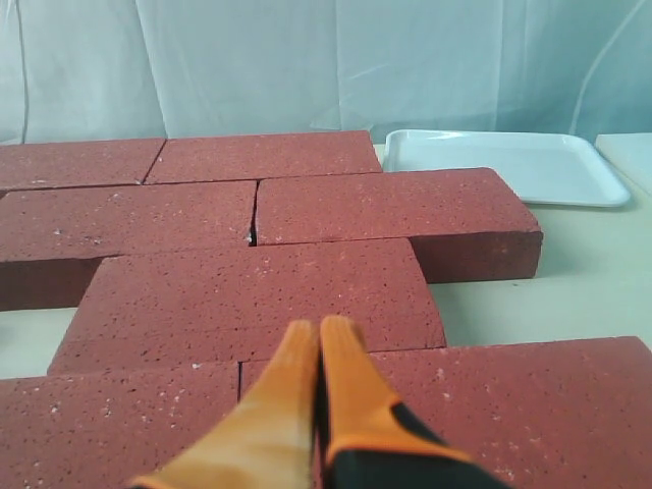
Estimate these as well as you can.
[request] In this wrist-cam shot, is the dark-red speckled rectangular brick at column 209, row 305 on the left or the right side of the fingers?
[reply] Looks like left.
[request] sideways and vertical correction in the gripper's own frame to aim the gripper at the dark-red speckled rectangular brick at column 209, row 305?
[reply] You'd move 0.074m to the left and 0.097m down.
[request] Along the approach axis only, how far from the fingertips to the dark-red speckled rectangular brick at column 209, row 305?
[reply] Approx. 0.196m.
